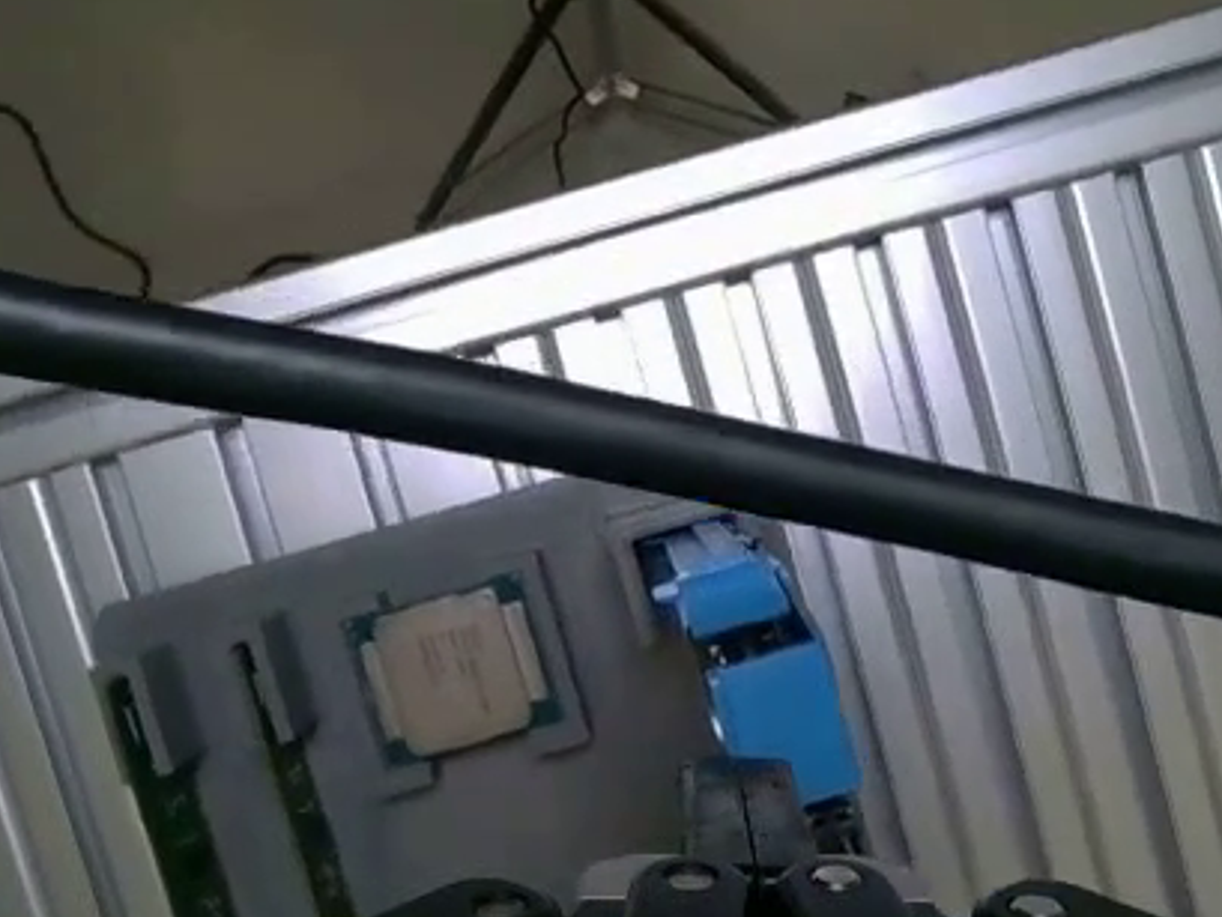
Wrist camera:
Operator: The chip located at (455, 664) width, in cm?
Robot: about 4.8 centimeters
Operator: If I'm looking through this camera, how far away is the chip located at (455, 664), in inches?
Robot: about 13.1 inches
